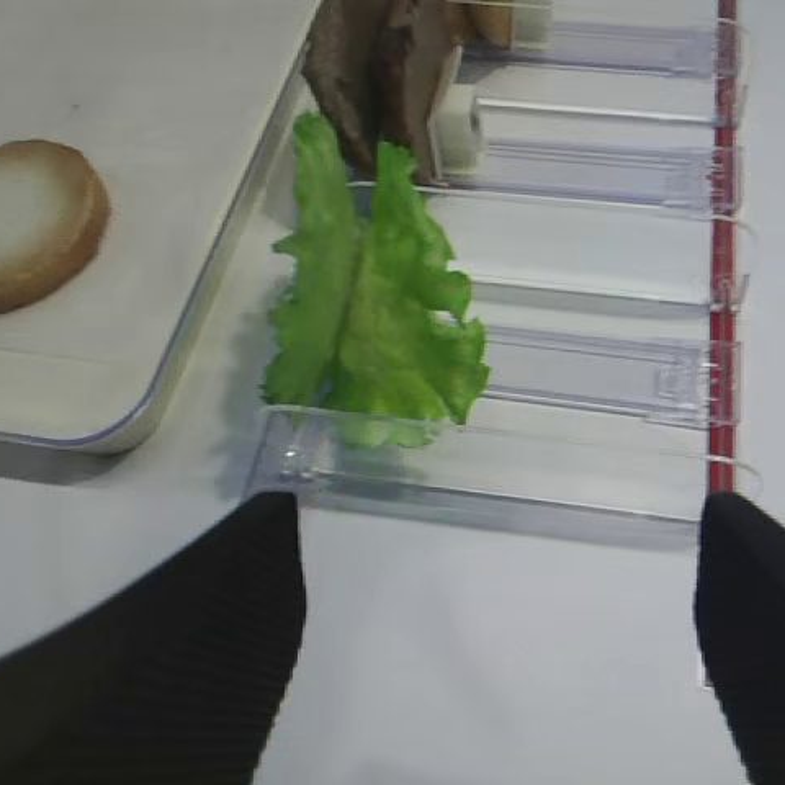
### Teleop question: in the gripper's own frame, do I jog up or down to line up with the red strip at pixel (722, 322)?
down

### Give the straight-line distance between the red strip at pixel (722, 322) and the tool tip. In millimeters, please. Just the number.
252

